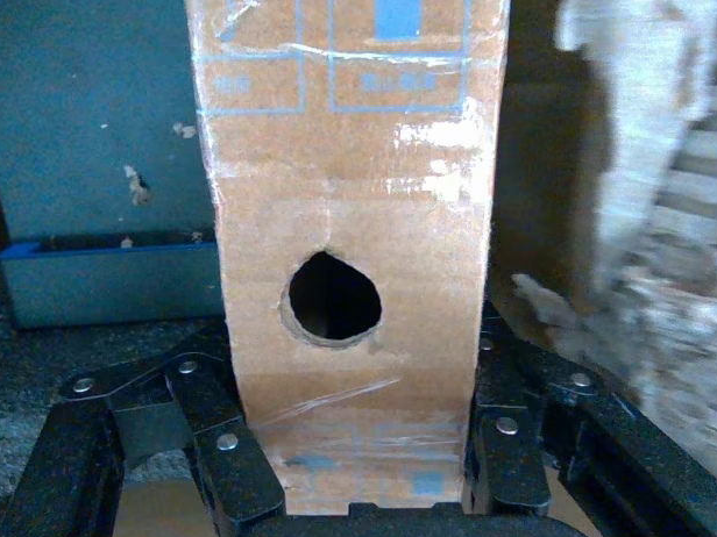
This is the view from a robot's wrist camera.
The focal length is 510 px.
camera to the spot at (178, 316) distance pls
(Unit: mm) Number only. 295
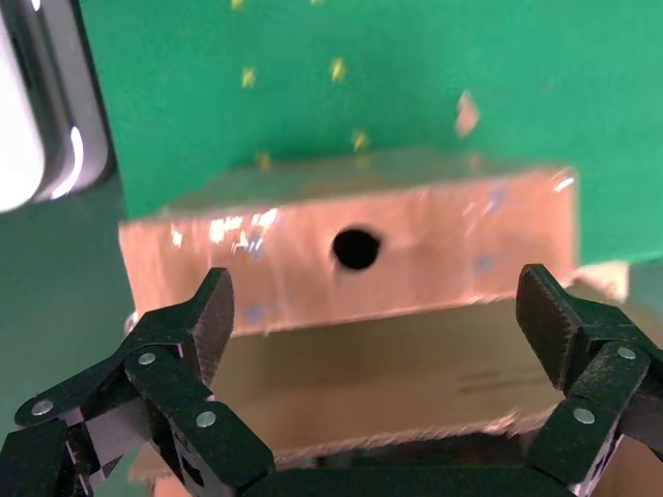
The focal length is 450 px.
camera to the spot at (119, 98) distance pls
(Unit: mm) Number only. 388
